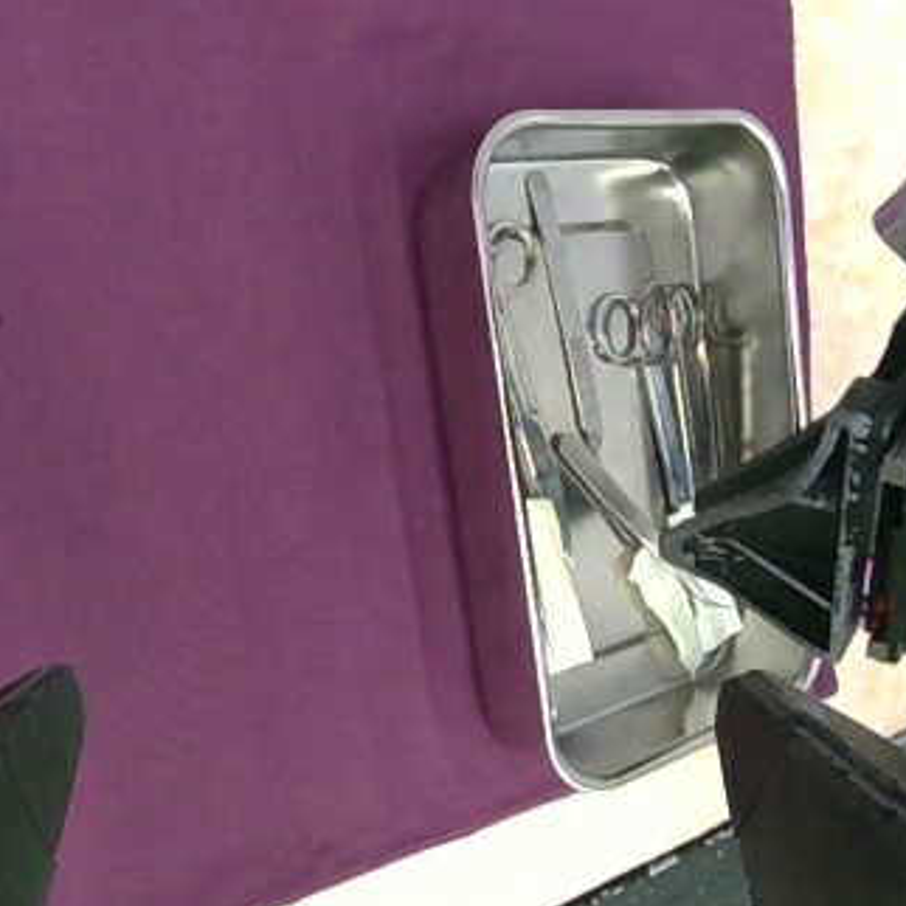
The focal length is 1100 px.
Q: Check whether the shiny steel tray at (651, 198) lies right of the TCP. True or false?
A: true
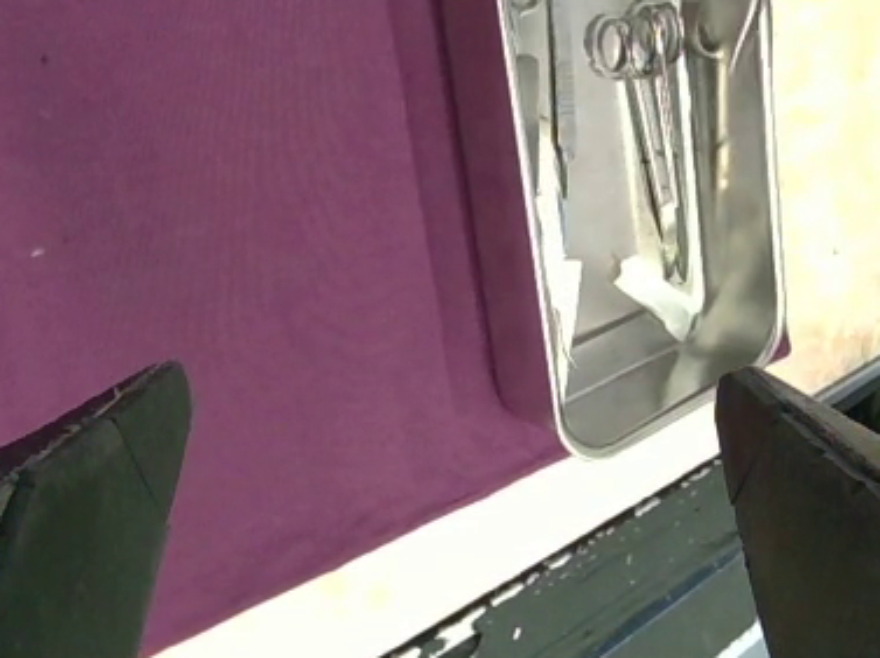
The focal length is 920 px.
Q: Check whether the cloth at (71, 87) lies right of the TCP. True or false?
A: false
